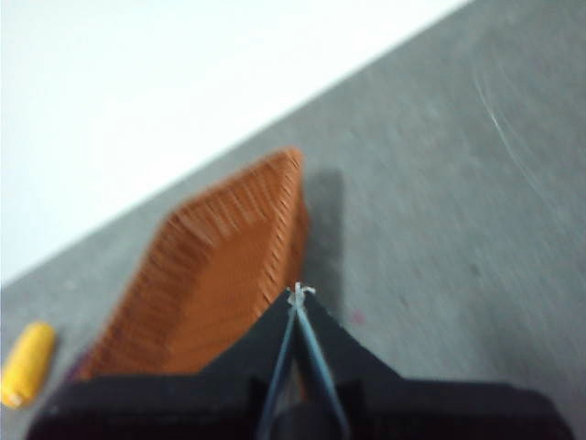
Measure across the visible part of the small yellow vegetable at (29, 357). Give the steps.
Physical size ≈ 12.2 cm
Edges: (10, 407), (44, 322)
Size in pixels = √((44 − 10)² + (407 − 322)²) = 92 px
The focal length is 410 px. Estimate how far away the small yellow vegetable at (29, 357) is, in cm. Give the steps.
Depth = focal length × physical size ÷ size in pixels = 410 × 12.2 ÷ 92 = 54.4 cm
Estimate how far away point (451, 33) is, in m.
0.61
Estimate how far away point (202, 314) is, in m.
0.40
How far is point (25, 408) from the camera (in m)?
0.50
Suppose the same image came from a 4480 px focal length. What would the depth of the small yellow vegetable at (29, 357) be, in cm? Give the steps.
Depth = focal length × physical size ÷ size in pixels = 4480 × 12.2 ÷ 92 = 594.1 cm
